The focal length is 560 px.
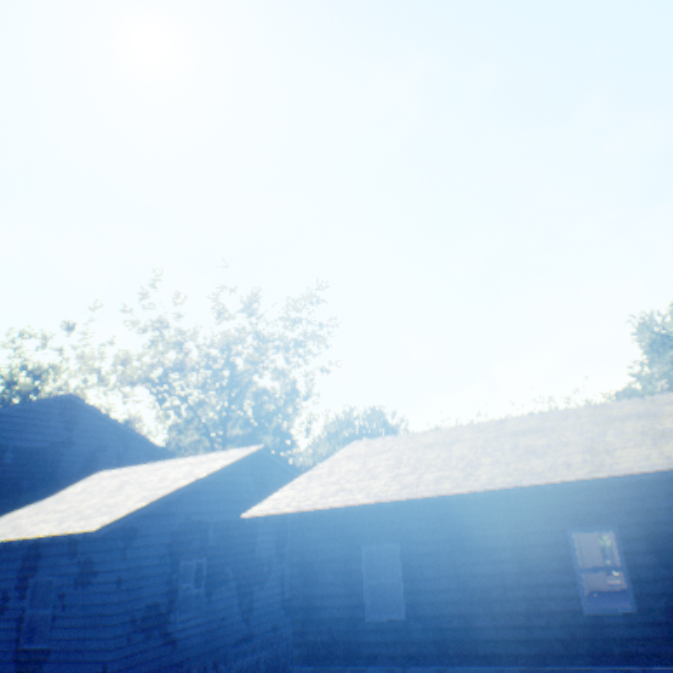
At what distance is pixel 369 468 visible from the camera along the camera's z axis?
1644 cm

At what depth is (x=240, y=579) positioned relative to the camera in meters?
18.7

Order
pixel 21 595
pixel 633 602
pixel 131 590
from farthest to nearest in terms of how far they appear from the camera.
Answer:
pixel 21 595
pixel 131 590
pixel 633 602

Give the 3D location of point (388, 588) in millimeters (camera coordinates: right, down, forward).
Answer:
(1882, 8142, 19570)

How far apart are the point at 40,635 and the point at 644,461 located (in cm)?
2290

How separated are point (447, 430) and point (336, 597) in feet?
21.1

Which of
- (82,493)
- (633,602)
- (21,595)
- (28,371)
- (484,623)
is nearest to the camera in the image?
(633,602)

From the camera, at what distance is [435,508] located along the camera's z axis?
45.5 feet

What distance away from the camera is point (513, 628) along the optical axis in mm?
12474

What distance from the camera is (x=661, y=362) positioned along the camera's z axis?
73756 millimetres

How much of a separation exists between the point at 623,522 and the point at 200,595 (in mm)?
11687

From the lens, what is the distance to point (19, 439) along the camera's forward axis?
24045 mm

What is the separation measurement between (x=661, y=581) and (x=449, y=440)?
22.8ft

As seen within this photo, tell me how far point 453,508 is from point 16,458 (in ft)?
59.9

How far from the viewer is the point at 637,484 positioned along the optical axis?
38.6 ft

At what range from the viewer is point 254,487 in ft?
65.9

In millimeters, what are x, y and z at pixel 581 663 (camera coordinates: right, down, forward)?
(4999, 6448, 11717)

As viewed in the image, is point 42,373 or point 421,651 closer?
point 421,651

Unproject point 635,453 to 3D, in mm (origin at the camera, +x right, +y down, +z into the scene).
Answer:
(6428, 2427, 11735)

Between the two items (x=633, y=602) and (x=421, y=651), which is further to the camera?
(x=421, y=651)

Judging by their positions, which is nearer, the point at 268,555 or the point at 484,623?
the point at 484,623

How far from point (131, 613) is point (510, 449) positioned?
33.4 ft

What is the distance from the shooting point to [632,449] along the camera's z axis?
1202 cm
